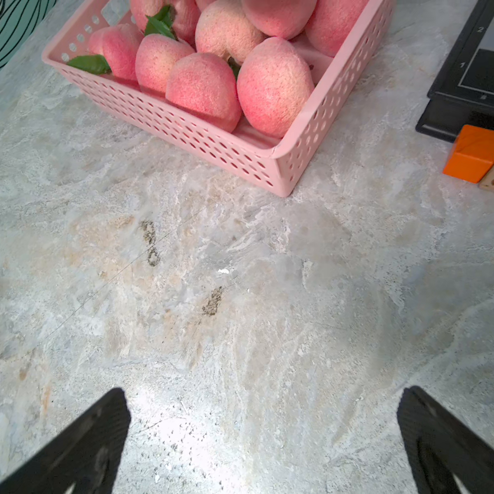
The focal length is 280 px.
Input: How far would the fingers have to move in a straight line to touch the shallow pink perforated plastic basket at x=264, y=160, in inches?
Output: 6.7 inches.
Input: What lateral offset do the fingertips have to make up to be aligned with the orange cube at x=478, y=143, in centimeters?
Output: 17.6 centimeters to the right.
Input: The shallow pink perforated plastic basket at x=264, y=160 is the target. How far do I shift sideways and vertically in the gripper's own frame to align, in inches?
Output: 0.2 inches to the right, then 1.8 inches up.
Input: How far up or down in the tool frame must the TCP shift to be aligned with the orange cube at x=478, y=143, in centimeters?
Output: 5.7 centimeters up.
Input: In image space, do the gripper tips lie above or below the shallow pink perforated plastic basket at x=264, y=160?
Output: Below.
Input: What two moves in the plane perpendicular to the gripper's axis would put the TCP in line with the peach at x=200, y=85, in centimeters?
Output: 5.4 centimeters to the left, then 9.7 centimeters up.
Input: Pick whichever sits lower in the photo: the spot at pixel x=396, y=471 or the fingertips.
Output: The spot at pixel x=396, y=471.
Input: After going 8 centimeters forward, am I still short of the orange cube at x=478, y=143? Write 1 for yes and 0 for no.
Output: 1
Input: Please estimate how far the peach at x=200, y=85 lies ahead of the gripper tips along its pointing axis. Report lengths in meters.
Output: 0.228 meters.
